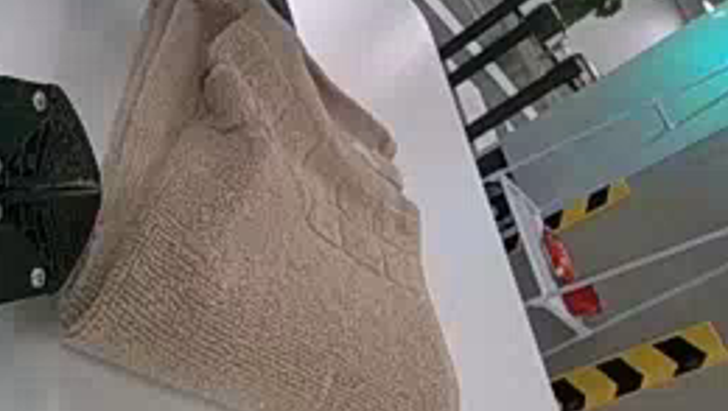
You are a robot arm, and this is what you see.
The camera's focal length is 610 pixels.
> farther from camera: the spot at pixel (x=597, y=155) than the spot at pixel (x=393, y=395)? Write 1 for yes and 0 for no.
1
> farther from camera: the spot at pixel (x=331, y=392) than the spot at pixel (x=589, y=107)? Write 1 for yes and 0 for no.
0
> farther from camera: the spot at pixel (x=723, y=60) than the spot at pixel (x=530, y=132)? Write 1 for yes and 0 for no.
0
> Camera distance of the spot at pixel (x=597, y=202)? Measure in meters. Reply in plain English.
Looks like 2.38m.
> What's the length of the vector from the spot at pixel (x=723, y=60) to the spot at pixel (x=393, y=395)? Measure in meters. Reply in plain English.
Straight line: 2.57m.
